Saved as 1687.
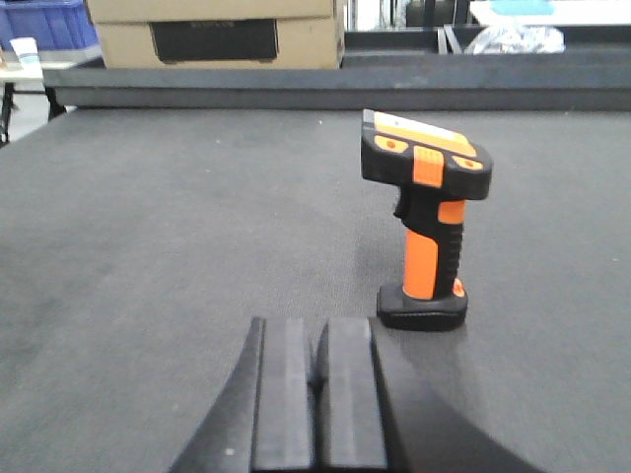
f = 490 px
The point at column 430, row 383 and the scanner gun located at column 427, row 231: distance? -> approximately 0.117 metres
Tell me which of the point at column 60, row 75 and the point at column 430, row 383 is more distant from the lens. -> the point at column 60, row 75
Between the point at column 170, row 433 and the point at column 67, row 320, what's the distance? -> approximately 0.179 metres
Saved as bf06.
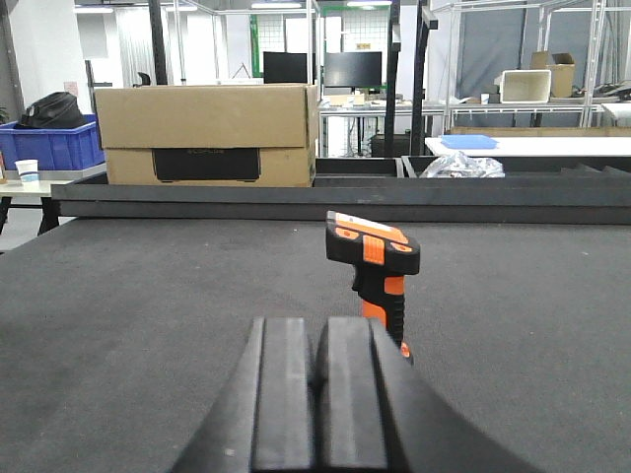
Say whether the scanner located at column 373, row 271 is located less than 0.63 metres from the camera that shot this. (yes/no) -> yes
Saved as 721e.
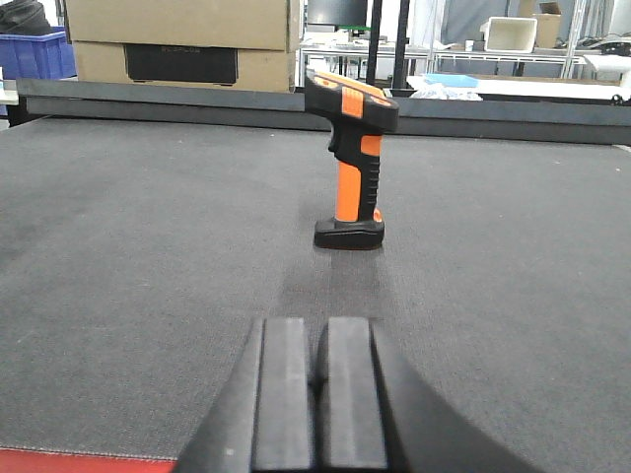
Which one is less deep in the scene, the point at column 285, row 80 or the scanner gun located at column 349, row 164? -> the scanner gun located at column 349, row 164
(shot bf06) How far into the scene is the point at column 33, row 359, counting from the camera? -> approximately 0.592 metres
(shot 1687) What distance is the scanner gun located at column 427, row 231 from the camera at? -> approximately 0.383 metres
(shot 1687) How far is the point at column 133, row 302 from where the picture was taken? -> approximately 0.477 metres
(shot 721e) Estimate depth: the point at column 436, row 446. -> approximately 0.069 metres
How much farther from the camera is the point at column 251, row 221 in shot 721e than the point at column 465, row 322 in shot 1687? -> 0.163 metres
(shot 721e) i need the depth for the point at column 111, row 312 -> approximately 0.404 metres
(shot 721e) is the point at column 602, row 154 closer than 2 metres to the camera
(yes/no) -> yes
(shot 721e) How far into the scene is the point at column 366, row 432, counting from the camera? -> approximately 0.077 metres
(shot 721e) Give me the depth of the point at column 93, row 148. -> approximately 0.890 metres
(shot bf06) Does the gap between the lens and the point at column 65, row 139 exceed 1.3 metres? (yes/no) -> yes
